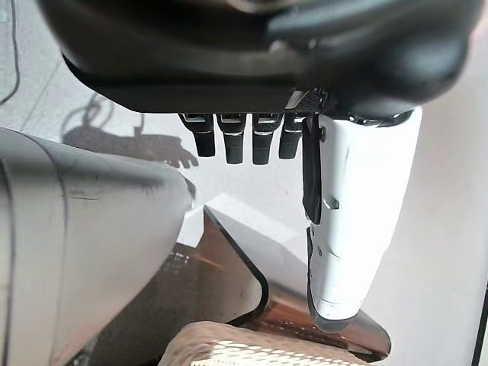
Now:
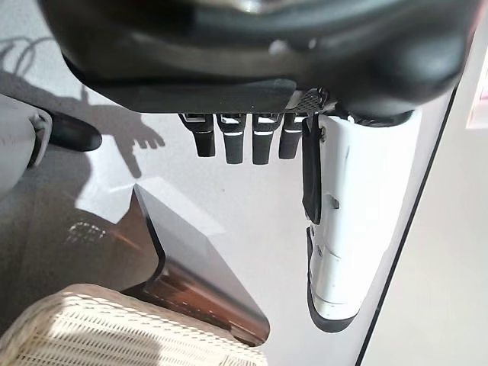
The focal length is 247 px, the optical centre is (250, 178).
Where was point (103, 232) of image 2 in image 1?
[187, 258]
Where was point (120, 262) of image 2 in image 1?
[208, 284]
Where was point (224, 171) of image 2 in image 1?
[282, 173]
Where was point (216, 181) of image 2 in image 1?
[278, 185]
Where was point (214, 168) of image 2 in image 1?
[273, 172]
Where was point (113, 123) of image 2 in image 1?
[172, 153]
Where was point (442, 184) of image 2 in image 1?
out of view
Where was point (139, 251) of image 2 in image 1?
[221, 269]
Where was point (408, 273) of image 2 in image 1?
out of view
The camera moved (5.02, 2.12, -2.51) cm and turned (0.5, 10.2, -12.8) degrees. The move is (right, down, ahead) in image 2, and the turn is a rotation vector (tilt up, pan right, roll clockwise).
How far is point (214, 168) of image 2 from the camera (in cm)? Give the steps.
Same point in image 1: (273, 172)
Lens distortion: small
With the camera's turn undone = (273, 172) rotated by (-0.5, -10.2, 12.8) degrees = (230, 174)
Shift in x = 230 - 214 = 16 px
Pixels from centre = 230 - 250 = -20 px
Depth = (focal length × move right - pixels from centre × move ahead) / shift = (247 × 5.02 - (-20) × (-2.51)) / 16 = (1239.94 - 50.2) / 16 = 1189.74 / 16 = 74.4 cm
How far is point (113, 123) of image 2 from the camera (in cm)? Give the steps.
Same point in image 1: (172, 153)
Lens distortion: small
With the camera's turn undone = (172, 153) rotated by (-0.5, -10.2, 12.8) degrees = (129, 130)
Shift in x = 129 - 113 = 16 px
Pixels from centre = 129 - 250 = -121 px
Depth = (focal length × move right - pixels from centre × move ahead) / shift = (247 × 5.02 - (-121) × (-2.51)) / 16 = (1239.94 - 303.71) / 16 = 936.23 / 16 = 58.5 cm
